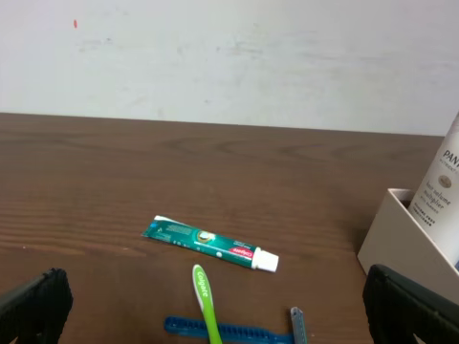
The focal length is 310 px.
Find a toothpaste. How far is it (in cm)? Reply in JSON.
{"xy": [167, 230], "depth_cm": 33.4}
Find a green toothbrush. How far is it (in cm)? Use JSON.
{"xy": [200, 278], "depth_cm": 27.8}
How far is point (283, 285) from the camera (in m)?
0.299
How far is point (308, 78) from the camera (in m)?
0.574
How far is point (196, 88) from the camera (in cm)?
57.8
